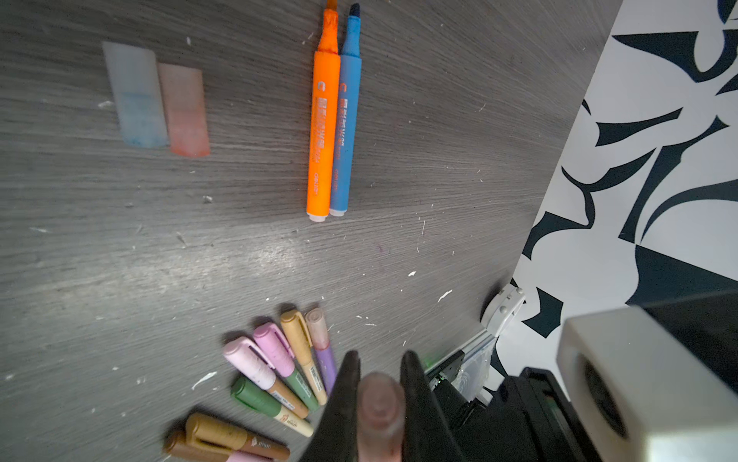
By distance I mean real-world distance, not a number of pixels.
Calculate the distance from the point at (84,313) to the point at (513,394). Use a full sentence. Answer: distance from the point at (84,313) to the point at (513,394) is roughly 22.0 centimeters
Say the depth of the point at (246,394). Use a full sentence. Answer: The distance between the lens and the point at (246,394) is 19.8 centimeters.
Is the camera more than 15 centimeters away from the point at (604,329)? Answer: No
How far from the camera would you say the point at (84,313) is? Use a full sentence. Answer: The range from the camera to the point at (84,313) is 12.9 centimeters.
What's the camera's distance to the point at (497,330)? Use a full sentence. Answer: The picture puts the point at (497,330) at a depth of 51.4 centimeters.
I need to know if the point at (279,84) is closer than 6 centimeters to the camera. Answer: No
